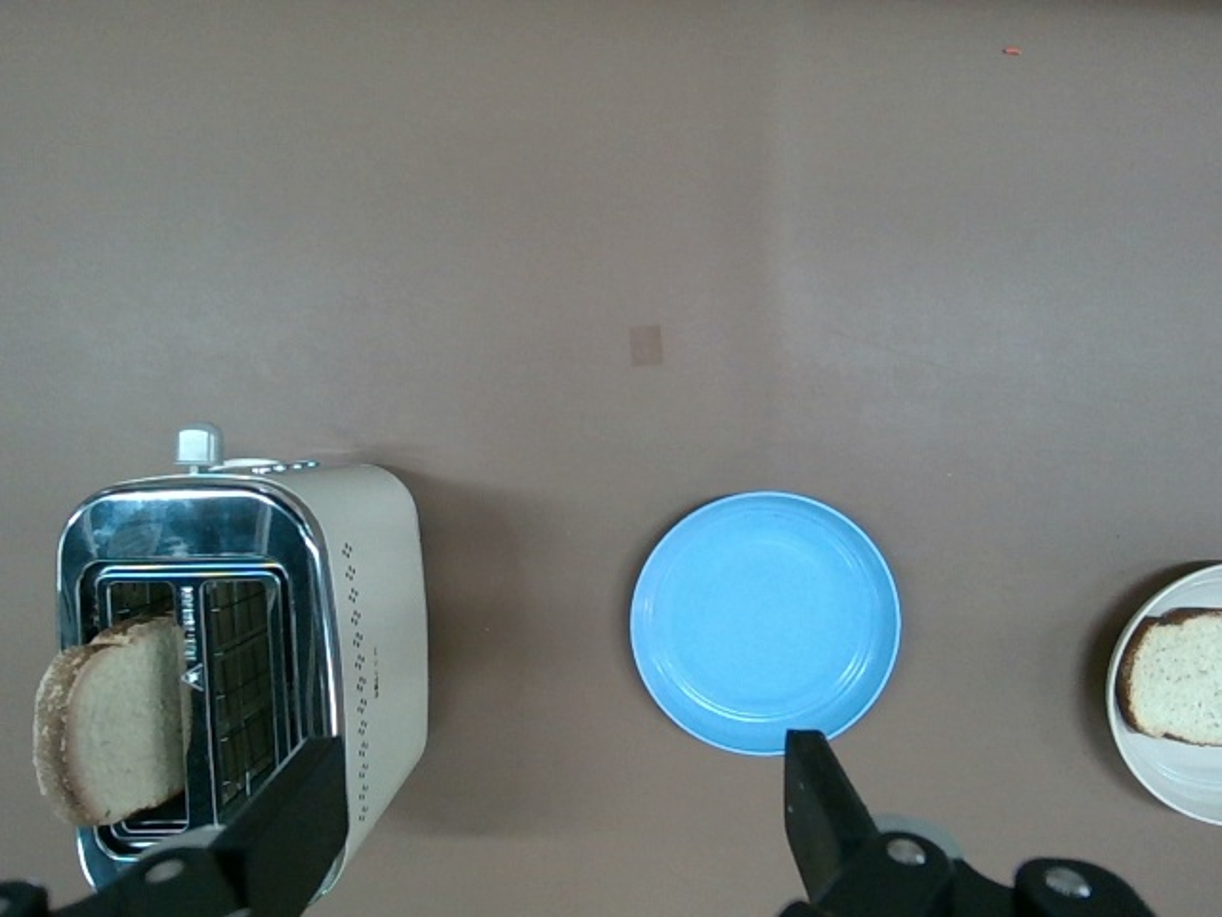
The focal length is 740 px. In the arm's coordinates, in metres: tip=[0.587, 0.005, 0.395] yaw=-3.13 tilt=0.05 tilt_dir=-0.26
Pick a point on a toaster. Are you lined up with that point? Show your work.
Toaster: pixel (287, 568)
Where the gripper would land: (631, 507)
Gap right in the image ≈ -0.179 m
Gap up in the image ≈ -0.005 m
Image right, in the arm's axes = (cos(yaw), sin(yaw)) = (cos(-3.13), sin(-3.13)) = (-1.000, -0.012)
Image up, in the arm's axes = (-sin(yaw), cos(yaw)) = (0.012, -1.000)
Move = gap right × image right + gap up × image up = -0.179 × (-1.000, -0.012) + (-0.005) × (0.012, -1.000) = (0.179, 0.007) m
Target = tip + move = (0.587, 0.005) + (0.179, 0.007) = (0.766, 0.012) m
Distance to move = √(0.179² + 0.007²) = 0.179 m
Lined up (within 0.02 m)? 0.179 ≥ 0.02, so no
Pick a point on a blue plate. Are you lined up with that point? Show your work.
Blue plate: pixel (766, 602)
Where the gripper would land: (631, 507)
Gap right in the image ≈ 0.101 m
Gap up in the image ≈ -0.073 m
Image right, in the arm's axes = (cos(yaw), sin(yaw)) = (cos(-3.13), sin(-3.13)) = (-1.000, -0.012)
Image up, in the arm's axes = (-sin(yaw), cos(yaw)) = (0.012, -1.000)
Move = gap right × image right + gap up × image up = 0.101 × (-1.000, -0.012) + (-0.073) × (0.012, -1.000) = (-0.102, 0.072) m
Target = tip + move = (0.587, 0.005) + (-0.102, 0.072) = (0.485, 0.077) m
Distance to move = √((-0.102)² + 0.072²) = 0.125 m
Lined up (within 0.02 m)? 0.125 ≥ 0.02, so no
